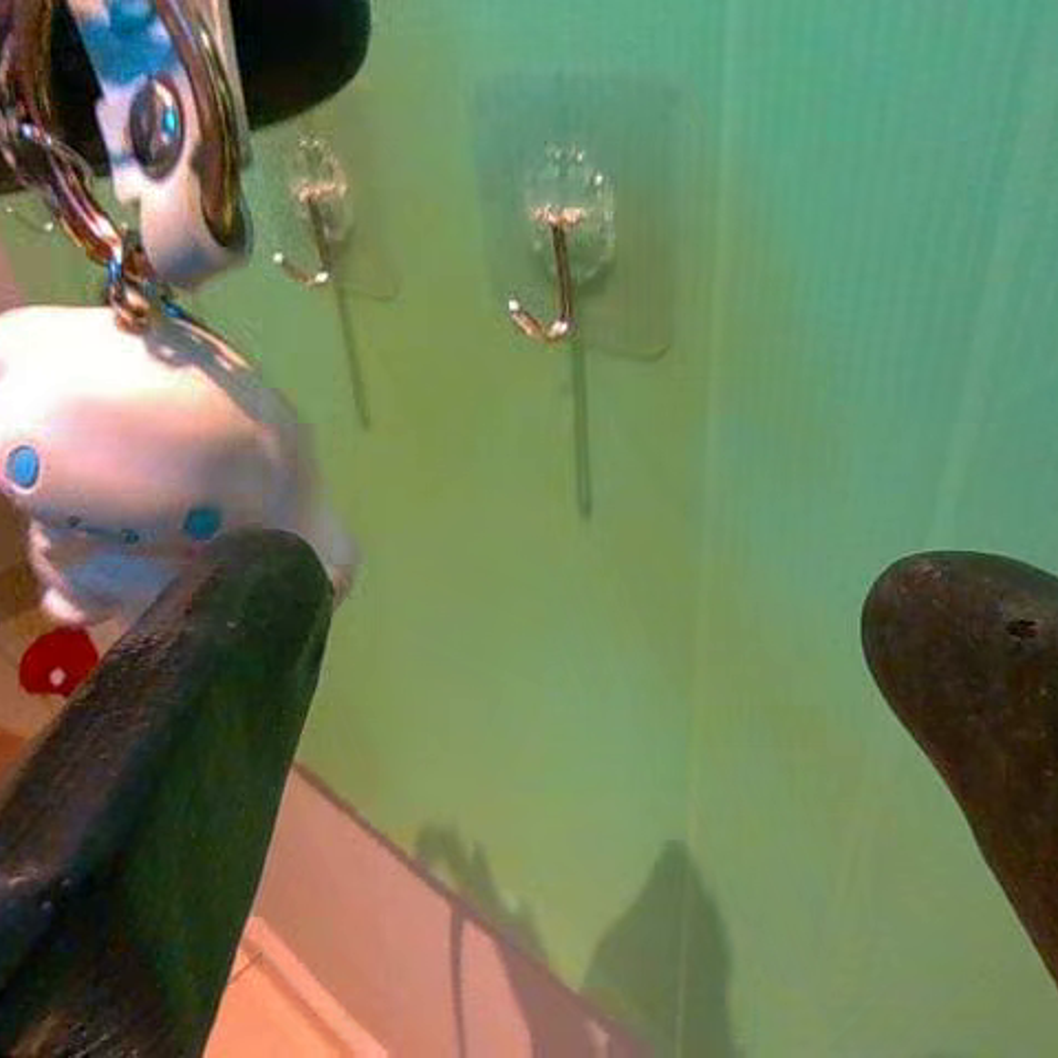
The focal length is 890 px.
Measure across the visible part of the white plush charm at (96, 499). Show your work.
Real span: about 3.8 cm
Opposite edges: (75, 309), (110, 617)
Apparent span = sqrt((110 - 75)^2 + (617 - 309)^2) = 310 px
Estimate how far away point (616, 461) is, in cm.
22.1
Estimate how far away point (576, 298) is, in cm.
20.7
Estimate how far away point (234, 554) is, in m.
0.097
